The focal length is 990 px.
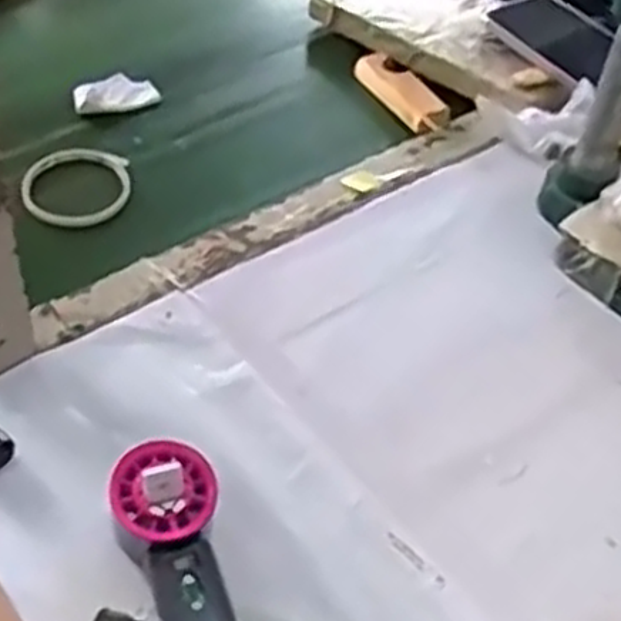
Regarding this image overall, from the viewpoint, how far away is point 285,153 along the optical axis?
2.665 feet

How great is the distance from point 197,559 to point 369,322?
0.782 ft

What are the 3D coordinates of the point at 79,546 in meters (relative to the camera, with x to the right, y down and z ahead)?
(-0.131, 0.133, 0.550)

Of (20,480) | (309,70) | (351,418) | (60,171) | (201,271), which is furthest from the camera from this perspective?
(309,70)

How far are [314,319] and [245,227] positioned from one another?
0.10m

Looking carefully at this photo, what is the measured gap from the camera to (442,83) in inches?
34.05

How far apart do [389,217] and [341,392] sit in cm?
17.5

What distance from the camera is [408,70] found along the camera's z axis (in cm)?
88.2

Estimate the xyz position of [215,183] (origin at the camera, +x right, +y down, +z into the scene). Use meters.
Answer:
(-0.075, -0.100, 0.776)

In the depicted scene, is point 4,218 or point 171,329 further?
point 171,329

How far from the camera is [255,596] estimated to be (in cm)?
53.7

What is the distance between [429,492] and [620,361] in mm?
175

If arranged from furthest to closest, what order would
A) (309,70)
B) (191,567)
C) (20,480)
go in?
(309,70)
(20,480)
(191,567)

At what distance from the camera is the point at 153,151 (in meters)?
0.81

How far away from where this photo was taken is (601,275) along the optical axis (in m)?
0.72

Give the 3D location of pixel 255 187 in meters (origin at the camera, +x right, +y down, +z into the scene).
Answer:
(-0.043, -0.097, 0.777)

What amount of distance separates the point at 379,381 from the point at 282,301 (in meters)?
0.09

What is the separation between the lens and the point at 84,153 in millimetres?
788

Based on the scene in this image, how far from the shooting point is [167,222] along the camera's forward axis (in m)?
0.74

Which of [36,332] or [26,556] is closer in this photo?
[26,556]

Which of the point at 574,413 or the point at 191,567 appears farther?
the point at 574,413

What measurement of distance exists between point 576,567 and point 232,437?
21.3 centimetres

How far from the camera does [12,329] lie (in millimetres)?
607
